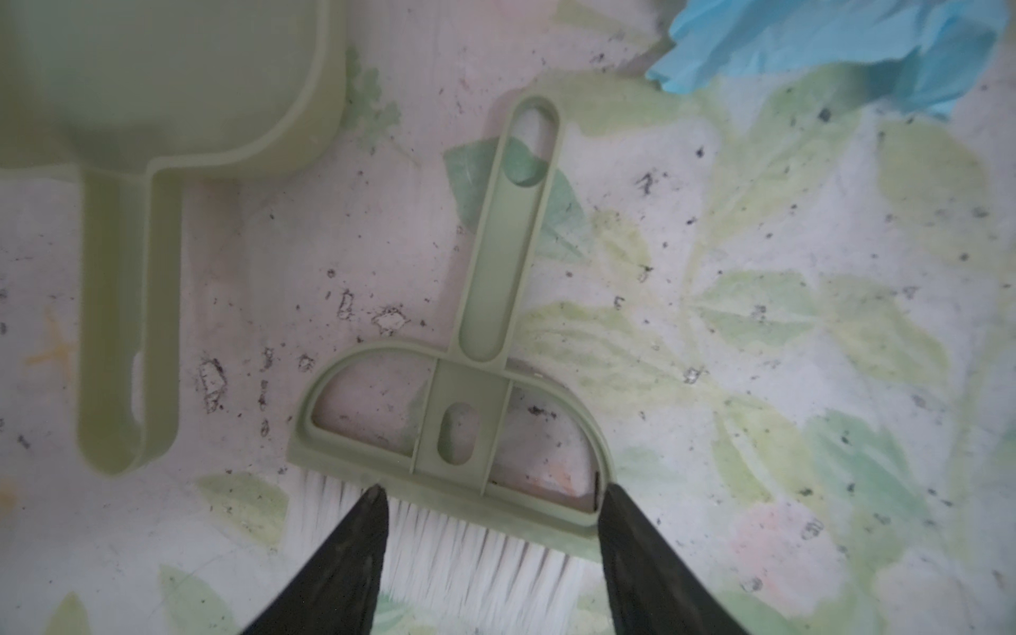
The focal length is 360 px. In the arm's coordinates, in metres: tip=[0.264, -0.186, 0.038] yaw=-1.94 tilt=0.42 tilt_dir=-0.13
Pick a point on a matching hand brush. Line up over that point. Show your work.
Matching hand brush: pixel (495, 247)
Going straight down, the gripper lands at: (500, 460)
Offset right in the image ~ -0.001 m
Offset up in the image ~ 0.067 m
Image right, in the arm's axes = (cos(yaw), sin(yaw)) = (cos(-1.94), sin(-1.94)) = (-0.361, -0.933)
Image up, in the arm's axes = (-sin(yaw), cos(yaw)) = (0.933, -0.361)
Move = offset right * image right + offset up * image up = -0.001 * (-0.361, -0.933) + 0.067 * (0.933, -0.361) = (0.063, -0.023) m
Target = tip + move = (0.264, -0.186) + (0.063, -0.023) = (0.327, -0.209) m
Distance to move = sqrt(0.063**2 + (-0.023)**2) = 0.067 m
Lined up before the move (within 0.02 m)? 0.067 >= 0.02, so no
